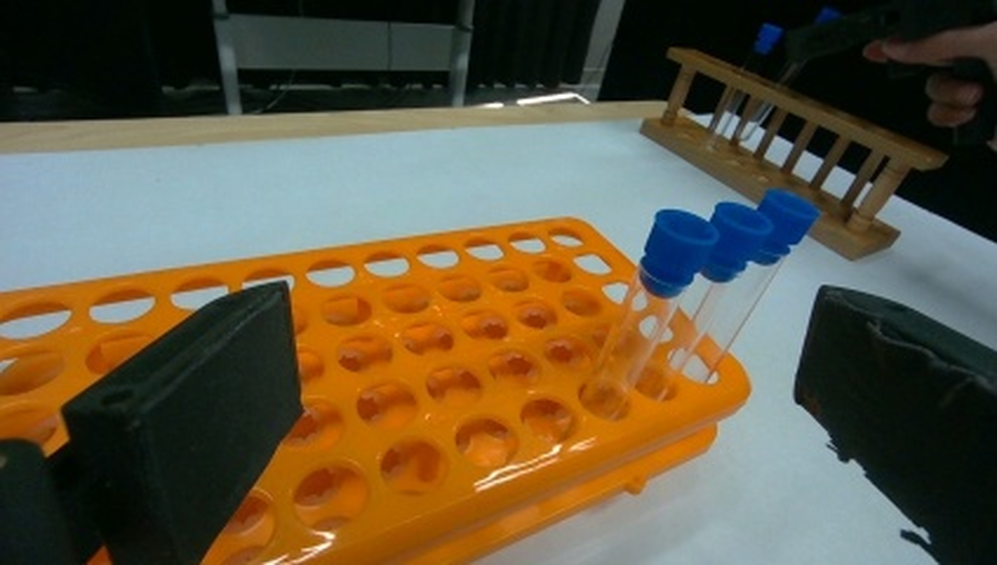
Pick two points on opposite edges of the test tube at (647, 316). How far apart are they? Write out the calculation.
Physical span ≈ 1.4 cm
Edges: (623, 303), (667, 326)
Apparent span = √((667 − 623)² + (326 − 303)²) = 50 px
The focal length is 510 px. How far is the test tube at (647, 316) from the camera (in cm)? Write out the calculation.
Depth = focal length × physical span ÷ apparent span = 510 × 1.4 ÷ 50 = 14.3 cm
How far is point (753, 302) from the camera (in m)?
0.169
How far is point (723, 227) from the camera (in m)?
0.141
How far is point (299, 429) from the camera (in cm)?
14.9
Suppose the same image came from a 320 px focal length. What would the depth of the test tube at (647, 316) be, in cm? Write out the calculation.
Depth = focal length × physical span ÷ apparent span = 320 × 1.4 ÷ 50 = 9.0 cm
